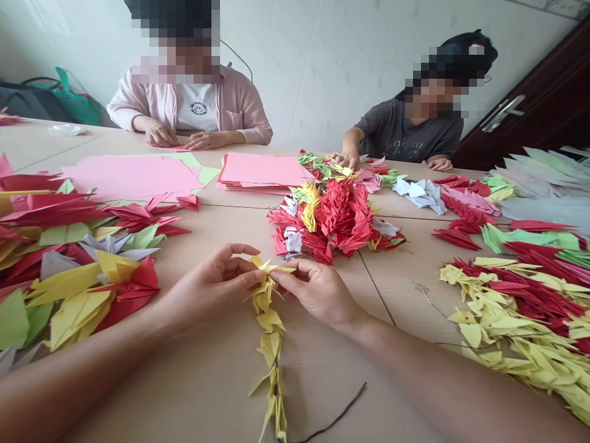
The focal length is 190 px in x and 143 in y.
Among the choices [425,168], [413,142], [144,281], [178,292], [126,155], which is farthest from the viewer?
[413,142]

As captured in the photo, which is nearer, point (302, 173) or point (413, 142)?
point (302, 173)

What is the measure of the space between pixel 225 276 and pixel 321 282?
0.12 metres

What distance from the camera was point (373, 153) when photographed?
103.5cm

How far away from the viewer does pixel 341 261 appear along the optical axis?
34.5cm

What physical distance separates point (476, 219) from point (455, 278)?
0.34 m

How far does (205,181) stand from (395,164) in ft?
2.66

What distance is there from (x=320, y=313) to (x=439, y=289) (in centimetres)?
25.3

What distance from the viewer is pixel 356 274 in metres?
0.33

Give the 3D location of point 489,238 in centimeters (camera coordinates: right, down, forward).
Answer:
(45.9, 5.4, 49.0)

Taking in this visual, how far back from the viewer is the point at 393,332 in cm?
20.2

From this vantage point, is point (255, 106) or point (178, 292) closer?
point (178, 292)

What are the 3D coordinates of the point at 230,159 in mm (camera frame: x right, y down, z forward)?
(-186, -233, 543)

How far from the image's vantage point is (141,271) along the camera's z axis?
0.748ft

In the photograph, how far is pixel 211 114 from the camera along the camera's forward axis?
0.68 meters

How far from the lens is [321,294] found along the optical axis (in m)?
0.21

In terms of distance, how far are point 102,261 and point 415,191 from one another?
70.5cm

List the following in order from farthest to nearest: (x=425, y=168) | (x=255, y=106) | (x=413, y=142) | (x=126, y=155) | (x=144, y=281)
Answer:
(x=413, y=142) → (x=425, y=168) → (x=255, y=106) → (x=126, y=155) → (x=144, y=281)

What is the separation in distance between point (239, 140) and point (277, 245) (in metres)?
0.61

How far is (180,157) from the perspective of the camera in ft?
1.84

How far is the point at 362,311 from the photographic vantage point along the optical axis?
0.22 m

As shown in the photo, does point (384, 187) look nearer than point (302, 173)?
No

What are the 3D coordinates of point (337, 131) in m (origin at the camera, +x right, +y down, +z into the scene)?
(0.366, -1.049, 1.734)
